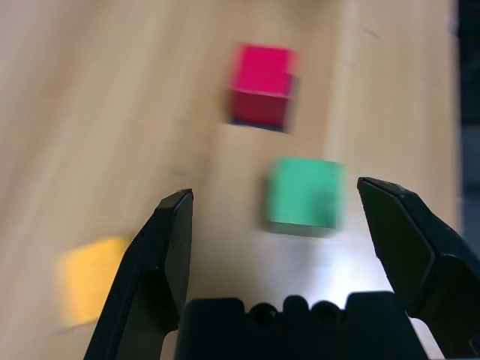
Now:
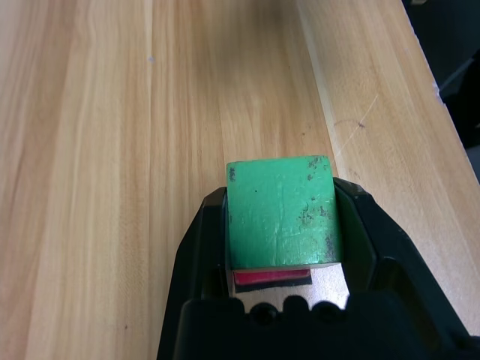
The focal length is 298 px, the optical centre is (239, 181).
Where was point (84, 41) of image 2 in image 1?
out of view
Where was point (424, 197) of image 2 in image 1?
[418, 98]
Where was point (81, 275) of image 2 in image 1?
[121, 77]
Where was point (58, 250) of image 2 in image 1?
[109, 55]
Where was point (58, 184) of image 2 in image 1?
[122, 12]
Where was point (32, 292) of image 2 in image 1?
[82, 77]
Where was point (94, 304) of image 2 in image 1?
[126, 97]
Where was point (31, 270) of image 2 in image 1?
[85, 63]
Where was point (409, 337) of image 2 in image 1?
on the gripper
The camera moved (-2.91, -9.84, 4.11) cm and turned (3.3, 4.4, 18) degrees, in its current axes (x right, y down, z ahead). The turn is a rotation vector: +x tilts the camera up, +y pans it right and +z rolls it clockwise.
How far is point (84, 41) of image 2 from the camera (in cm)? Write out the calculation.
Match in image 1: out of view, so can't triangulate
Depth ≈ 27.1 cm
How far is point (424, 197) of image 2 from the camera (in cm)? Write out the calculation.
Match in image 1: (418, 98)
Lens distortion: small
Without the rotation = (418, 98) rotated by (-3.3, -4.4, -18) degrees = (356, 74)
Disparity in y = 74 − 197 = -123 px
Pixels from centre = 74 − 181 = -107 px
Depth = (focal length × move down − pixels from centre × move ahead) ÷ disparity = (298 × (-9.84) − (-107) × 4.11) ÷ (-123) = (-2932.32 − (-439.77)) ÷ (-123) = -2492.55 ÷ (-123) = 20.3 cm
